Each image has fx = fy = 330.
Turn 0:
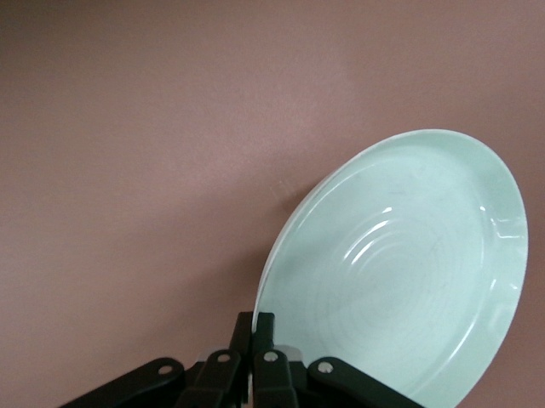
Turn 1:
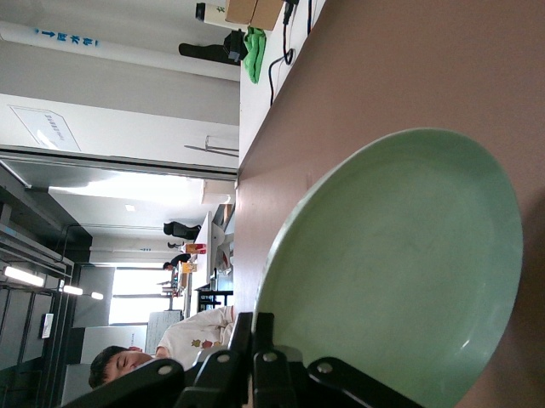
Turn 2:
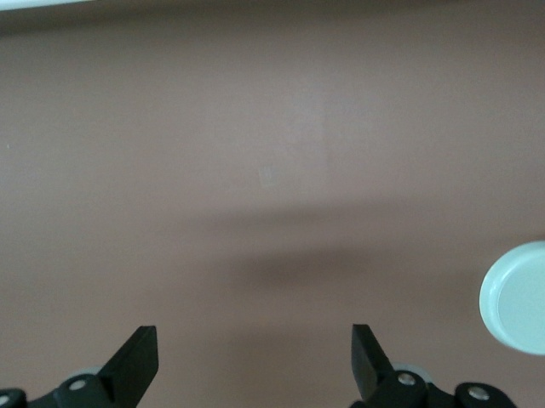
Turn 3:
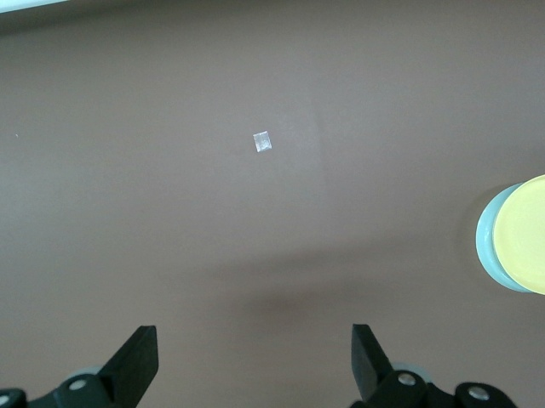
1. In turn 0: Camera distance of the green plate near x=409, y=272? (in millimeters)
185 millimetres
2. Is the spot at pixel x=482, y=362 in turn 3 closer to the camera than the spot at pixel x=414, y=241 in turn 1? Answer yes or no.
No
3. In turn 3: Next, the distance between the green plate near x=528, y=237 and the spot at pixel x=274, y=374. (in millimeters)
459 millimetres
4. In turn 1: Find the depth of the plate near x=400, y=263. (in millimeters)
182 millimetres
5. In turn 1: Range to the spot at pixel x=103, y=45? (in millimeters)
2339 millimetres
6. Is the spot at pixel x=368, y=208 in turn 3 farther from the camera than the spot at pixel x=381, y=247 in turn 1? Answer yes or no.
Yes
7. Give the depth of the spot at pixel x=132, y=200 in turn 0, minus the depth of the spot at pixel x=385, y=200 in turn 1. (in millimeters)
119 millimetres
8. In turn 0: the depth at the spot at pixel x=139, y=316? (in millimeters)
298 millimetres
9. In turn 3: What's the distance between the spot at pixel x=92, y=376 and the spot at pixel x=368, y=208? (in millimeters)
479 millimetres
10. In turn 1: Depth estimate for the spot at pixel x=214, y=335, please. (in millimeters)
1601 millimetres
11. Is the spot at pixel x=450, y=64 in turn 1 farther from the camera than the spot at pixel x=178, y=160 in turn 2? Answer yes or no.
No
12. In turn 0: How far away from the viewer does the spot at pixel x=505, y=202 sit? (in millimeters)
186 millimetres
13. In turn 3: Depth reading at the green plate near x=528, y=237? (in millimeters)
495 millimetres
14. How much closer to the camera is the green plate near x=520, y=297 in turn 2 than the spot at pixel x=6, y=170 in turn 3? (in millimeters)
85 millimetres
